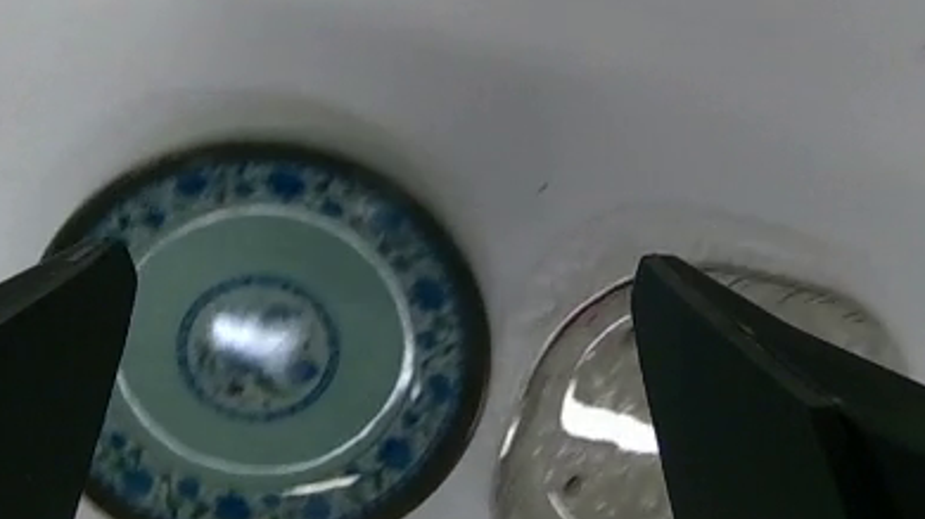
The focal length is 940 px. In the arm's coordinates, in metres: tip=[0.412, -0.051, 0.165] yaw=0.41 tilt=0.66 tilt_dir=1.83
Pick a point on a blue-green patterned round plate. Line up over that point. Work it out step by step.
Blue-green patterned round plate: pixel (302, 387)
Going straight down, the gripper lands at: (343, 105)
Offset right in the image ≈ -0.014 m
Offset up in the image ≈ -0.097 m
Image right, in the arm's axes = (cos(yaw), sin(yaw)) = (cos(0.41), sin(0.41)) = (0.917, 0.399)
Image up, in the arm's axes = (-sin(yaw), cos(yaw)) = (-0.399, 0.917)
Move = offset right × image right + offset up × image up = -0.014 × (0.917, 0.399) + (-0.097) × (-0.399, 0.917) = (0.026, -0.095) m
New position = tip + move = (0.412, -0.051) + (0.026, -0.095) = (0.438, -0.146) m
Distance to move = √(0.026² + (-0.095)²) = 0.098 m
Lined up to begin with (within 0.02 m)? 0.098 ≥ 0.02, so no
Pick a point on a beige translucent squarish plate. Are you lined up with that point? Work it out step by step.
Beige translucent squarish plate: pixel (582, 496)
Going straight down, the gripper lands at: (343, 105)
Offset right in the image ≈ 0.087 m
Offset up in the image ≈ -0.147 m
Image right, in the arm's axes = (cos(yaw), sin(yaw)) = (cos(0.41), sin(0.41)) = (0.917, 0.399)
Image up, in the arm's axes = (-sin(yaw), cos(yaw)) = (-0.399, 0.917)
Move = offset right × image right + offset up × image up = 0.087 × (0.917, 0.399) + (-0.147) × (-0.399, 0.917) = (0.138, -0.100) m
New position = tip + move = (0.412, -0.051) + (0.138, -0.100) = (0.550, -0.151) m
Distance to move = √(0.138² + (-0.100)²) = 0.170 m
Lined up (within 0.02 m)? 0.170 ≥ 0.02, so no
